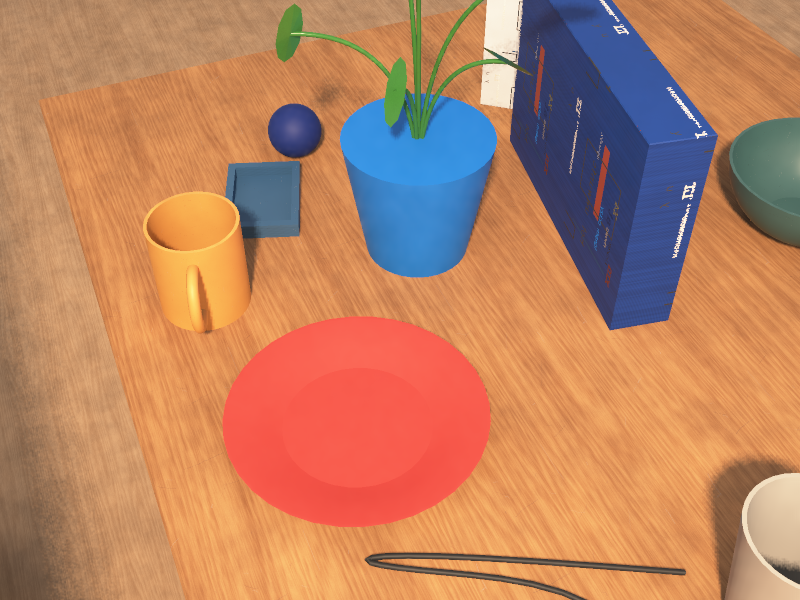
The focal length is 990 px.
camera-to-mug located at (200, 268) distance (mm) = 830
viewer distance to the tray located at (266, 197) (mm) = 1011
the plate located at (356, 421) z distance from camera (mm) = 803
which farther pixel (723, 148) vs pixel (416, 433) = pixel (723, 148)
farther target (pixel (300, 373), pixel (259, 175)) = pixel (259, 175)
depth of pixel (1, 373) (mm) = 1898
pixel (207, 298) camera distance (mm) = 855
camera depth of pixel (357, 104) (mm) = 1136
